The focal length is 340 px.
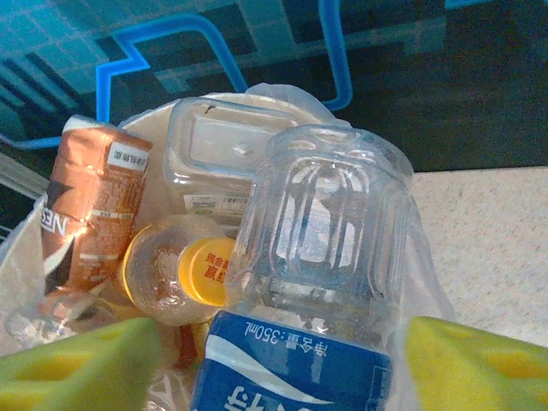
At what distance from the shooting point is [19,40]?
376 millimetres

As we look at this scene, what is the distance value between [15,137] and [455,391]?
0.71 meters

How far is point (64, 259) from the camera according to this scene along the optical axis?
0.687 feet

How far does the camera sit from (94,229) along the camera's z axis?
0.21 m

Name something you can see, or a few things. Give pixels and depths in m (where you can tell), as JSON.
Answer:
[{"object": "brown-labelled bottle", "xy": [90, 211], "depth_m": 0.208}, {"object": "clear blue-labelled bottle", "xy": [317, 257]}]

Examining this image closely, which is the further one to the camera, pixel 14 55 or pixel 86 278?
pixel 14 55

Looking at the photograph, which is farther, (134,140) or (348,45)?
(348,45)

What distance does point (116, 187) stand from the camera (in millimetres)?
213

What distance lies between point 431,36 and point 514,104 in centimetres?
13.2

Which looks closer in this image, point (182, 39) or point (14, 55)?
point (182, 39)

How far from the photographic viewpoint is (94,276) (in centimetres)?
21.6

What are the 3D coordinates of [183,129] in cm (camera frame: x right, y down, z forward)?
(-5.1, -4.4, 18.6)

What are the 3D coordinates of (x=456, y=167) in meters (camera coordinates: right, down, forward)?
(0.250, -0.057, 0.459)

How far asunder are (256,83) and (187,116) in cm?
21.6

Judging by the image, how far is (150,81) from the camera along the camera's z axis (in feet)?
1.33

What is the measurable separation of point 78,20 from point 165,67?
0.304 ft

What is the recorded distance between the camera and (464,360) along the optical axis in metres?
0.07

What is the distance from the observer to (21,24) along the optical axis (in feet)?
1.17
